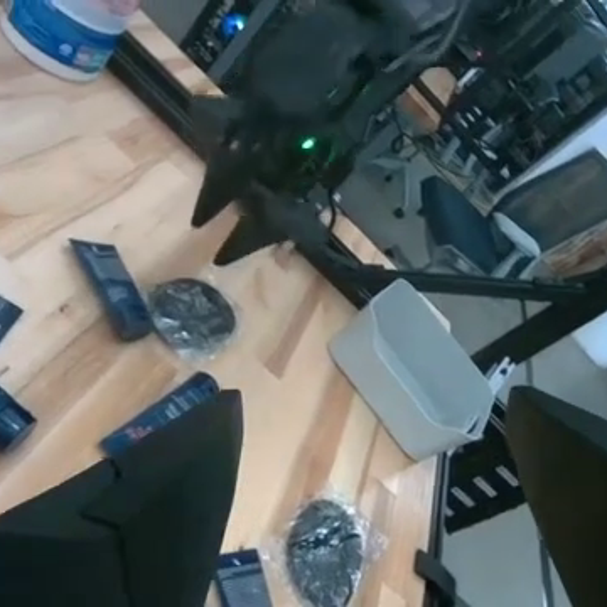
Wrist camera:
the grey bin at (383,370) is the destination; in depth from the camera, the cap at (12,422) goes farther
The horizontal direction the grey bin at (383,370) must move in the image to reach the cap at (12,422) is left.
